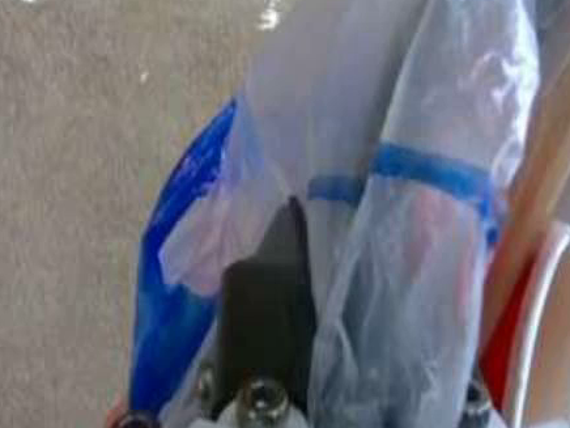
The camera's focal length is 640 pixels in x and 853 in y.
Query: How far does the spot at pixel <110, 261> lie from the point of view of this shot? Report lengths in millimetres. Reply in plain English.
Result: Along the camera's viewing axis, the spot at pixel <110, 261> is 454 mm out.
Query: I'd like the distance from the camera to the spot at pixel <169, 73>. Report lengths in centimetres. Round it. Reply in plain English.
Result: The spot at pixel <169, 73> sits 52 cm from the camera.
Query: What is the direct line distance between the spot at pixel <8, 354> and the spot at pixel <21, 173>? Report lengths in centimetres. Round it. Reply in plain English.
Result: The distance from the spot at pixel <8, 354> to the spot at pixel <21, 173> is 9 cm.
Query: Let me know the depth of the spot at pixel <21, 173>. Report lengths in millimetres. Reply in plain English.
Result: The distance between the lens and the spot at pixel <21, 173> is 434 mm.
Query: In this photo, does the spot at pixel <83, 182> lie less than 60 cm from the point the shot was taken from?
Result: yes
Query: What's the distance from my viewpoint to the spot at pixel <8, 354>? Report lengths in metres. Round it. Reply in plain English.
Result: Measured from the camera, the spot at pixel <8, 354> is 0.40 m away.
